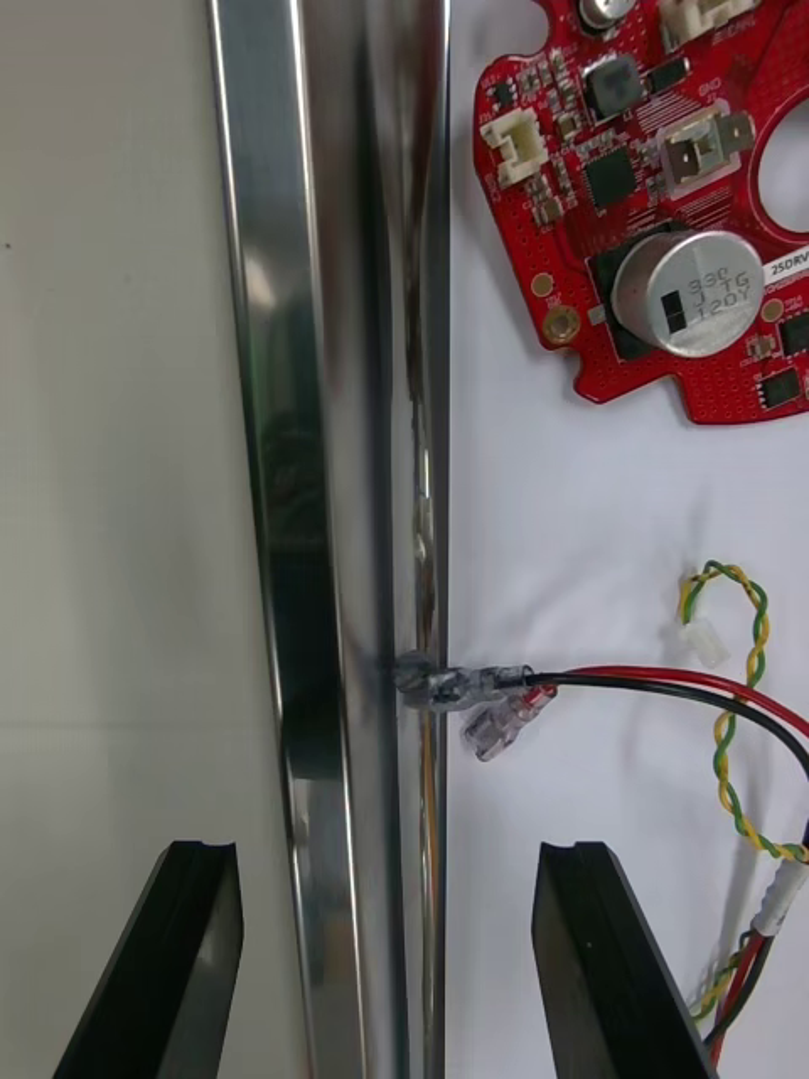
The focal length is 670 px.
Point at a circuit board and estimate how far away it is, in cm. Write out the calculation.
Location: (669, 132)
Edges: (492, 211), (764, 211)
Span in the image = 764 − 492 = 272 px
Physical span ≈ 4.1 cm
Depth = focal length × physical span / span in the image = 670 × 4.1 / 272 = 10.1 cm
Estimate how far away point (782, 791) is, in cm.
13.6
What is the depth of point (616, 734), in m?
0.13
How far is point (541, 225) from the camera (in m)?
0.10
